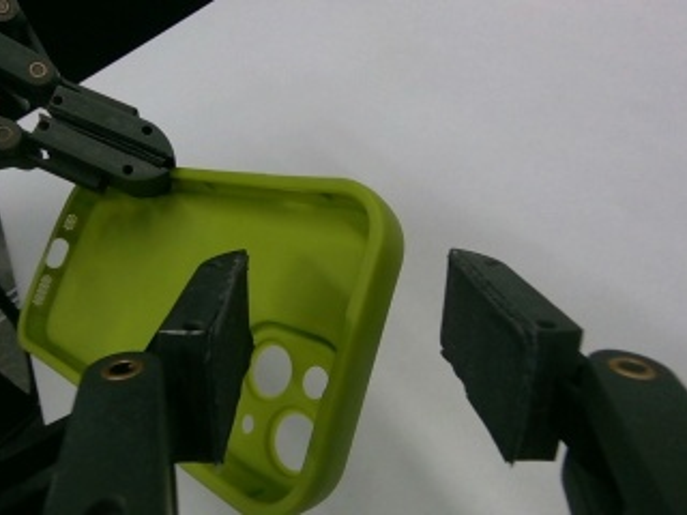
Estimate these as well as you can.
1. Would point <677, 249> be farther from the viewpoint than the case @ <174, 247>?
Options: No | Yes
Yes
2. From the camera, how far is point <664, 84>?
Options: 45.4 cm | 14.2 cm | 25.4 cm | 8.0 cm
25.4 cm
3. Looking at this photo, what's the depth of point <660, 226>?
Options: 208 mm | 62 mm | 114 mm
208 mm
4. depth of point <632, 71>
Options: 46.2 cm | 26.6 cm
26.6 cm
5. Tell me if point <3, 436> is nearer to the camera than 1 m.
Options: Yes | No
Yes
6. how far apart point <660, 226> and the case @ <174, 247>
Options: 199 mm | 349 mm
199 mm
